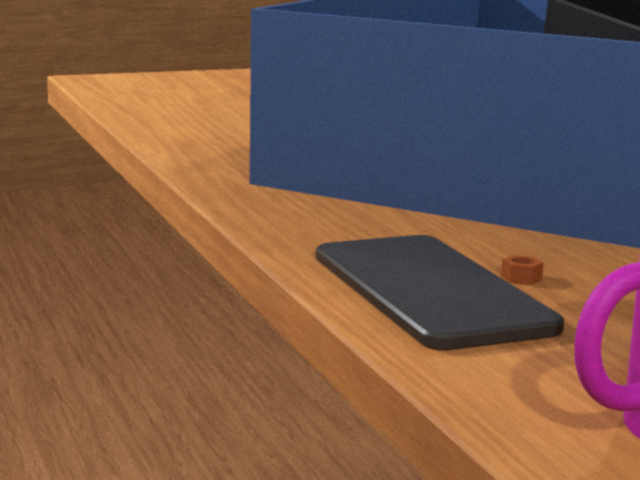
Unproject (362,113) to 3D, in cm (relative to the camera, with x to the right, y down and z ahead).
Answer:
(2.7, -8.2, 81.5)

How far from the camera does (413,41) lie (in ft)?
2.576

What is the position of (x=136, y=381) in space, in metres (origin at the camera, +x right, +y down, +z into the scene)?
(-0.362, 0.279, 2.490)

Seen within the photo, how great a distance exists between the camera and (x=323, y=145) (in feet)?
2.740

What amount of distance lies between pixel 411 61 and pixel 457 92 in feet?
0.118

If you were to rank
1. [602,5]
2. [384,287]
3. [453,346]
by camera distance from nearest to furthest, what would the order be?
[453,346]
[384,287]
[602,5]

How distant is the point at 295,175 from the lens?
85.1cm

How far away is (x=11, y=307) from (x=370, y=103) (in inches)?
87.13

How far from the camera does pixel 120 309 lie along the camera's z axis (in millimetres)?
2888

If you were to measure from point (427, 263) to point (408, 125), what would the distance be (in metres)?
0.149

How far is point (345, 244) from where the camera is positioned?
2.328 ft

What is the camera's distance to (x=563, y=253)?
73.2cm

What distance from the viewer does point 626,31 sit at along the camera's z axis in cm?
85.2

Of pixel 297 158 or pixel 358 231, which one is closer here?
pixel 358 231

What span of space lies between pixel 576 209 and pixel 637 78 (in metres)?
0.087

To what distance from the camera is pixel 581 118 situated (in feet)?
2.441

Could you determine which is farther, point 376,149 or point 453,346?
point 376,149
